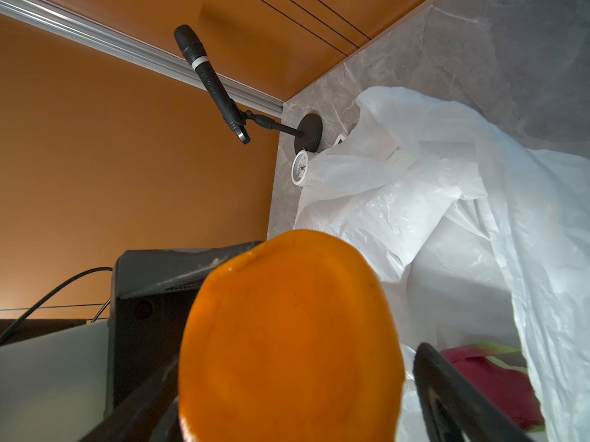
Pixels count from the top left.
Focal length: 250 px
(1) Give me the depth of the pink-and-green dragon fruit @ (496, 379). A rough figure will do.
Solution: Somewhere near 227 mm.
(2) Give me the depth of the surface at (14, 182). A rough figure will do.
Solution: Somewhere near 568 mm.
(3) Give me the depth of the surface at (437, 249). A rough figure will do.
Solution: Somewhere near 336 mm.
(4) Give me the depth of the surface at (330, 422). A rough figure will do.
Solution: Somewhere near 69 mm.
